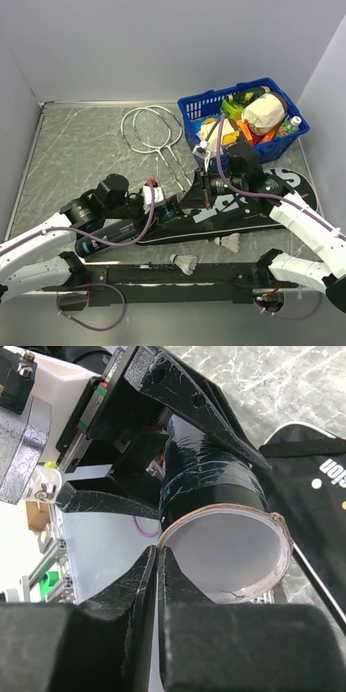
Input: Of the two, point <107, 555> and the black racket-shaped bag at <344, 562>, which one is farther back? Reply in plain English.
Output: In terms of distance to the camera, between point <107, 555> and the black racket-shaped bag at <344, 562> the larger belongs to point <107, 555>.
Input: Please report the distance between the lens and point <142, 390>. Reply in plain English.
Output: From where the picture was taken, point <142, 390> is about 14.1 cm away.
Input: Is the separation between point <76, 363> and the camera under 41 cm? Answer yes or no.
Output: yes
Input: Does point <54, 564> fall at a range of less than 60 cm from the camera? Answer yes or no.
Output: no
Input: Depth check: is point <230, 482> in front of point <177, 447> from the camera's point of view? Answer yes or no.
Output: yes
Input: Are the camera and point <273, 523> separated by more than 8 cm? Answer yes or no.
Output: yes
Input: what's the real distance point <142, 390> to the black racket-shaped bag at <344, 562>
Reply in plain English.
Output: The Euclidean distance from point <142, 390> to the black racket-shaped bag at <344, 562> measures 25.4 cm.
